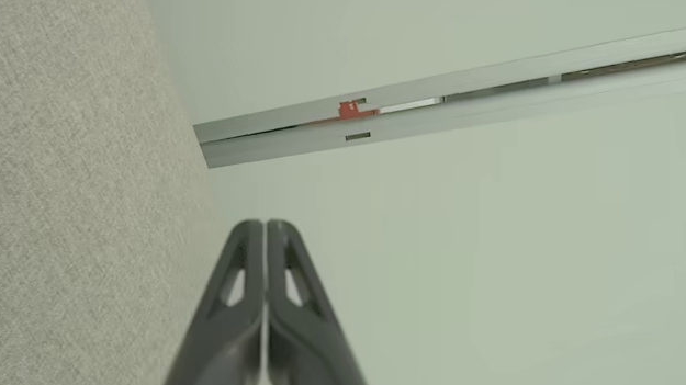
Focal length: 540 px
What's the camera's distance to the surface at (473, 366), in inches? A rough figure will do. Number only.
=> 39
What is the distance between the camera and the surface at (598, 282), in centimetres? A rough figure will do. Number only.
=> 91
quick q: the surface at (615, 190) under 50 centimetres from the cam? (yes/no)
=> no
